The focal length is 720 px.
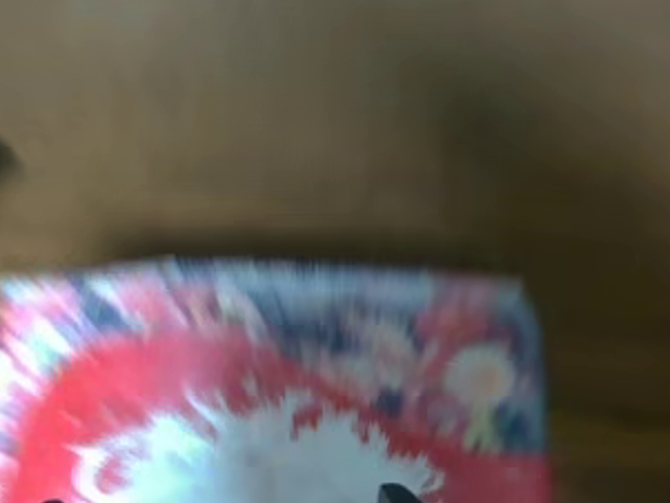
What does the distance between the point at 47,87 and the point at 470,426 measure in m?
0.181

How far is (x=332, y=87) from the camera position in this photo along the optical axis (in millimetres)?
249

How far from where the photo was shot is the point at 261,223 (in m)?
0.230

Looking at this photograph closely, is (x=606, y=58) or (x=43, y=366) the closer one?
(x=43, y=366)

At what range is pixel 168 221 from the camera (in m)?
0.229

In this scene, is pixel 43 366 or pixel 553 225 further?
pixel 553 225

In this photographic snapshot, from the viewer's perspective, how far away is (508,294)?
0.169 meters

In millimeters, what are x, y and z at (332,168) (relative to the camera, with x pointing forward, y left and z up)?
(238, 2, 27)

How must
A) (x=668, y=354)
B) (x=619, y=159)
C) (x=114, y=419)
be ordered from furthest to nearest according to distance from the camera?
1. (x=619, y=159)
2. (x=668, y=354)
3. (x=114, y=419)

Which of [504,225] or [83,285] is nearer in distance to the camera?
[83,285]

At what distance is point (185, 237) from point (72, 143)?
0.053 meters

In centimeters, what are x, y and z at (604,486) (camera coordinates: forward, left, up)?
(20.9, -7.3, -6.5)

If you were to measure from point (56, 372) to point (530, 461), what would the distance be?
103 mm

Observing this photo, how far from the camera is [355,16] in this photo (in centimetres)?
25.9

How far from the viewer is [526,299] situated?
0.227 metres

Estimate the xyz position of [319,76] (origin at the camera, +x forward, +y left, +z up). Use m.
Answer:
(0.250, 0.006, 0.059)

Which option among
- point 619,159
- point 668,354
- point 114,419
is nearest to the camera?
point 114,419

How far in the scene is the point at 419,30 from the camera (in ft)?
0.847

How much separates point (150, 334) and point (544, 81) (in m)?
0.163

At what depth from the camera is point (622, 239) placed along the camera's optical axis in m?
0.235

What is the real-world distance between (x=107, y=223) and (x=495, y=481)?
14.1cm

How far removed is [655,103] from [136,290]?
18.0 centimetres

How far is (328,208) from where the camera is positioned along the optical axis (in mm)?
233
